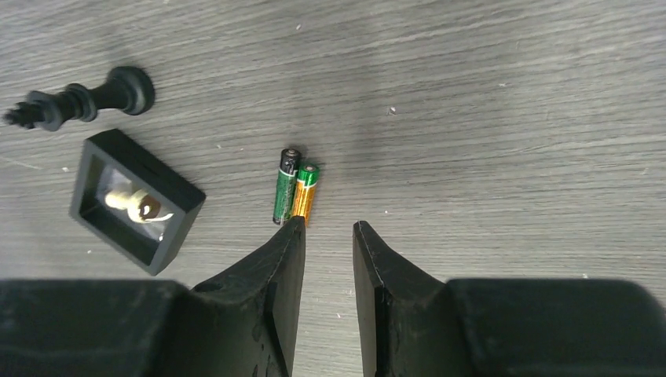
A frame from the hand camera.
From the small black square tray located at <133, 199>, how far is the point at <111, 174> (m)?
The distance is about 0.024 m.

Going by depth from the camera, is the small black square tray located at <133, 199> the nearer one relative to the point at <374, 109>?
No

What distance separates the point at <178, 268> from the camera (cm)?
The camera is 24.2 cm from the point at <178, 268>.

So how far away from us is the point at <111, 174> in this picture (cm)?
20.6 cm, roughly.

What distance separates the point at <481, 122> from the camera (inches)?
Approximately 5.6 in.

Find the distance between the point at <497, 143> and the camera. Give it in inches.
About 5.7 in from the camera.

